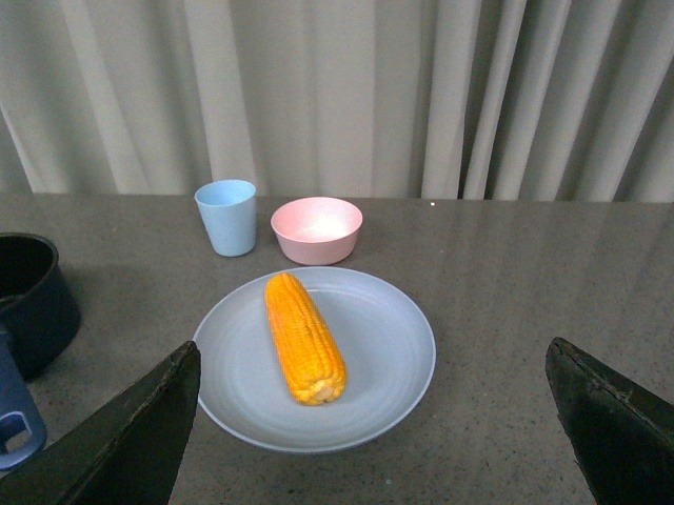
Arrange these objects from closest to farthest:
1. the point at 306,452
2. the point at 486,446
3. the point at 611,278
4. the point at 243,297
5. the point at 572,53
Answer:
the point at 306,452 → the point at 486,446 → the point at 243,297 → the point at 611,278 → the point at 572,53

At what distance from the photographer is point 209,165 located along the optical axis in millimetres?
724

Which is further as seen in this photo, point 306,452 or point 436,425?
point 436,425

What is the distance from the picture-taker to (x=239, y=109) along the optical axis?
62.2cm

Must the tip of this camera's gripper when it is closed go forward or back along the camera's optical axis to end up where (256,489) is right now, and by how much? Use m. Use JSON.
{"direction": "forward", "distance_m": 0.205}

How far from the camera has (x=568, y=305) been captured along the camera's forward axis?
476 mm

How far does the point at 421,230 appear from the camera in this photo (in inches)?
24.26

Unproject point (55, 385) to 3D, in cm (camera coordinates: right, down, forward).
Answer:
(-26.2, 11.9, 38.6)

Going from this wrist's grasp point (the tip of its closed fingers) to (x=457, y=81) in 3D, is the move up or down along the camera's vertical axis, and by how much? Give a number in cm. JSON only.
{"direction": "up", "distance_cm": 26.8}

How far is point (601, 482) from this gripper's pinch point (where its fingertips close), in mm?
53

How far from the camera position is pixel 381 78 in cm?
59.4

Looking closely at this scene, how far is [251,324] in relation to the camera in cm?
43.8

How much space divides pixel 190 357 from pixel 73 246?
59.8 centimetres

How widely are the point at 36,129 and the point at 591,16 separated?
836 millimetres

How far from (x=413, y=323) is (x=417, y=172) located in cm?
35.9

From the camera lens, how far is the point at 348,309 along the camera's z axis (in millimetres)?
457

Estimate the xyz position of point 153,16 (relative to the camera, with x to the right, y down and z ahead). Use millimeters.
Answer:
(-257, -337, 580)

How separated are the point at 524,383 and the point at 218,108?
543mm

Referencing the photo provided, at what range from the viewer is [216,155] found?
67.0 cm

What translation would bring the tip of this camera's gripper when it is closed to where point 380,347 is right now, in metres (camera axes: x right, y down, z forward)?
(0.035, 0.066, 0.312)

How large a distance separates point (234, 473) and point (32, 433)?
137 mm

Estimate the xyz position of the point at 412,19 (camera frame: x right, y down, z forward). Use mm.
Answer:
(102, -323, 564)

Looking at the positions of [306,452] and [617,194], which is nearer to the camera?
[306,452]

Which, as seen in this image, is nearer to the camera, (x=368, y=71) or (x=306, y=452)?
(x=306, y=452)

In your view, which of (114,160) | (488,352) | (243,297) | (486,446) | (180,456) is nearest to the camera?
(180,456)

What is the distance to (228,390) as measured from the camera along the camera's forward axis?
1.205ft

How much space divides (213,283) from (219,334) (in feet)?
0.373
